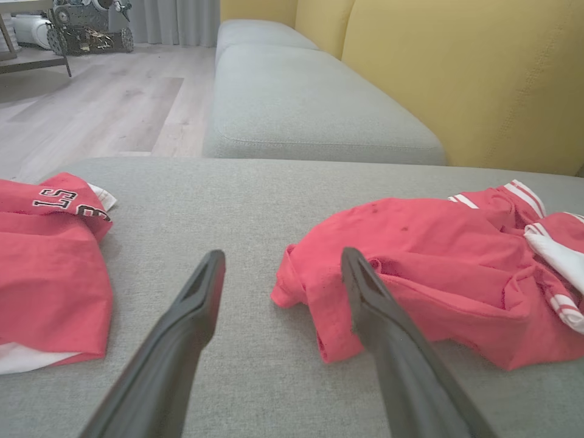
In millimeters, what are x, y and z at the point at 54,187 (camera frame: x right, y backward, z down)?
(-210, -252, -29)

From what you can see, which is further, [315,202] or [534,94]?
[534,94]

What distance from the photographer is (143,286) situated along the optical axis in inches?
9.65

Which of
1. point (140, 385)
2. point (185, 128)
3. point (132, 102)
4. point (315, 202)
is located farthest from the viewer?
point (132, 102)

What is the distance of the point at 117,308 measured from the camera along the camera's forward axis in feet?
0.743

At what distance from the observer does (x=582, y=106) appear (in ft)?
2.001

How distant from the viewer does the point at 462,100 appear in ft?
2.392

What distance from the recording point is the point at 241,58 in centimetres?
111.8

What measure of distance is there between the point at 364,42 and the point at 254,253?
1.296 meters

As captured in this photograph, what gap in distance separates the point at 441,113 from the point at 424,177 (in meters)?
0.433

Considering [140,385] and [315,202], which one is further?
[315,202]

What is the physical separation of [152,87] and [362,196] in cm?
202.2

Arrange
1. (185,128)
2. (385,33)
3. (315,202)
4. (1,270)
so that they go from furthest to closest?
(185,128) → (385,33) → (315,202) → (1,270)

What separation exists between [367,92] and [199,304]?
3.122 ft

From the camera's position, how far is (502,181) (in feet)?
1.595

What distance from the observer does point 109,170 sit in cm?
40.2

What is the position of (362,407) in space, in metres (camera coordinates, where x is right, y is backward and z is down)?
(0.047, -0.194, 0.127)

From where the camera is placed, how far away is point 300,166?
462mm

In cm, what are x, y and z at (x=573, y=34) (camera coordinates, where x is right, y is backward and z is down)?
(51.2, -53.6, -33.6)

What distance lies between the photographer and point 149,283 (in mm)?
248

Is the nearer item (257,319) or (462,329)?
(462,329)

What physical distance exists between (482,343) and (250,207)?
0.820ft

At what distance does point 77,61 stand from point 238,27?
1.386m
